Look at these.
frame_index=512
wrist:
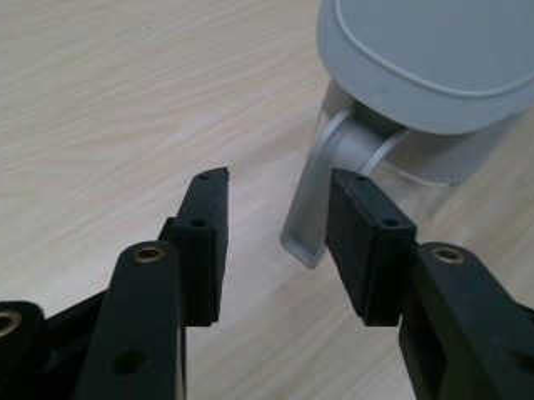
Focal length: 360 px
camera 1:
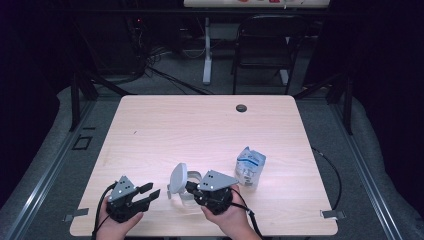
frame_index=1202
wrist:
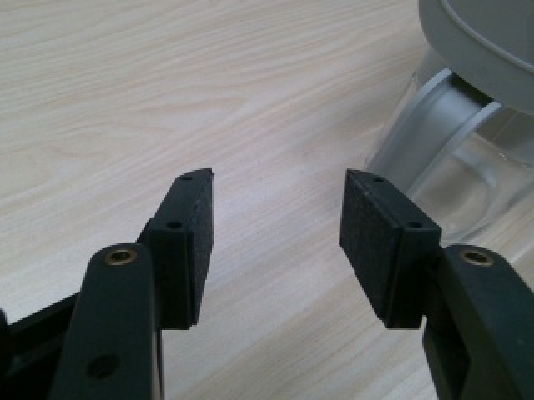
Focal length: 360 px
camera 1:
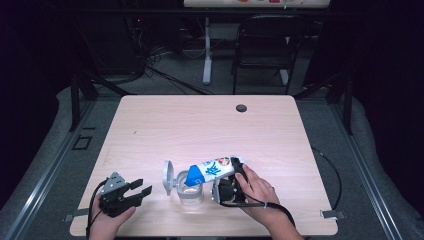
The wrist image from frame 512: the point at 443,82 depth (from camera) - 11.8 centimeters
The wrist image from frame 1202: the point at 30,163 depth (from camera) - 18.7 centimeters
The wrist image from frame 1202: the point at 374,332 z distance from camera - 16.3 centimeters
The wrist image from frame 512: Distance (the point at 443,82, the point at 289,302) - 12.0 centimeters
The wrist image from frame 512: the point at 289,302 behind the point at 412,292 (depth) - 10.4 centimeters
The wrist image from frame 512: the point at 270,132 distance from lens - 25.4 centimeters
